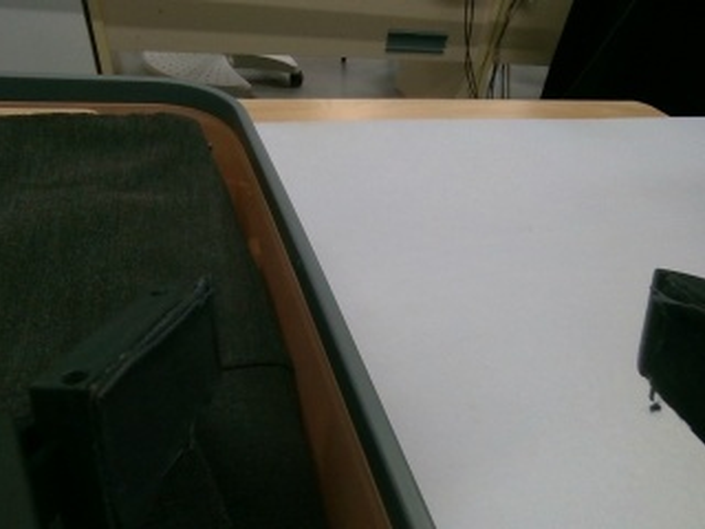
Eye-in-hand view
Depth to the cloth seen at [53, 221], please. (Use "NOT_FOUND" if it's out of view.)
5.9 inches
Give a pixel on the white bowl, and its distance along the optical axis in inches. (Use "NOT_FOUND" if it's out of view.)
NOT_FOUND
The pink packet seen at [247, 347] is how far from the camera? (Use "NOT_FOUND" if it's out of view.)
NOT_FOUND
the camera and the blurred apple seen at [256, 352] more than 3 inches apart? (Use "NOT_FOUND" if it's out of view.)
NOT_FOUND
